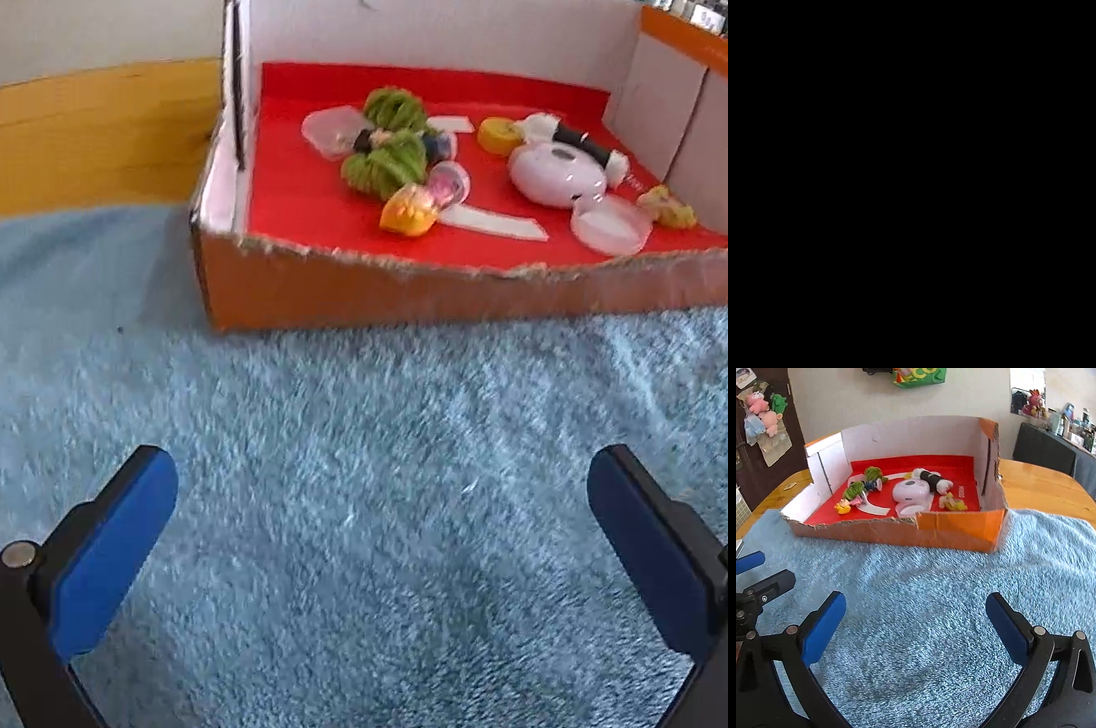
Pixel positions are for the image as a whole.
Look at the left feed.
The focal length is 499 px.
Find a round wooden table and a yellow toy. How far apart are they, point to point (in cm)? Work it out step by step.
Round wooden table: pixel (54, 131), depth ≈ 28.0 cm
Yellow toy: pixel (409, 215), depth ≈ 19.7 cm
Offset across the image ≈ 25.5 cm
Depth offset = 28.0 - 19.7 = 8.3 cm
Total distance = √(offset across the image² + depth offset²) = √(25.5² + 8.3²) = 26.8 cm
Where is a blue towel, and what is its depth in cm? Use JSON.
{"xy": [363, 391], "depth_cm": 15.7}
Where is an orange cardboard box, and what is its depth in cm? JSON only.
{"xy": [462, 287], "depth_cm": 14.7}
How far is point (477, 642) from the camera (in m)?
0.105
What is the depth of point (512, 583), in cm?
11.7
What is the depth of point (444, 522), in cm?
12.9
